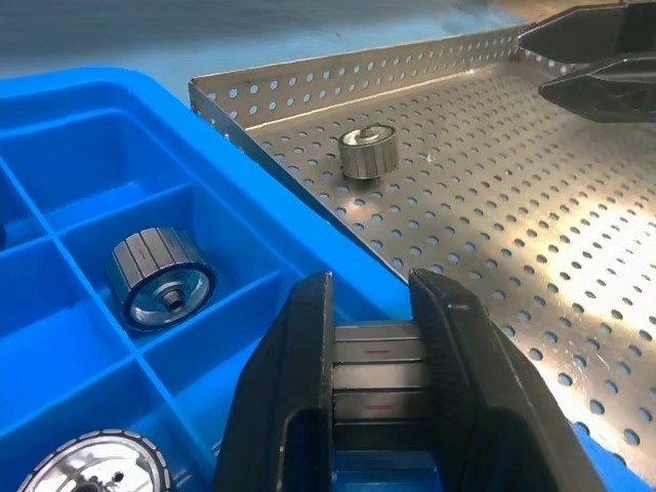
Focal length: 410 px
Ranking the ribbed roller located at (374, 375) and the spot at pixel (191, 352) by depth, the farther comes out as the spot at pixel (191, 352).
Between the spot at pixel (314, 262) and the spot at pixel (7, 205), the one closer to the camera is the spot at pixel (314, 262).
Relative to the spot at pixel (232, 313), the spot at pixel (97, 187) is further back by 6 cm.
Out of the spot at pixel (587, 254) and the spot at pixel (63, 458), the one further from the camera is the spot at pixel (587, 254).
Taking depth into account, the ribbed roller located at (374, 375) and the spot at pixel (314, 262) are 5 cm apart.
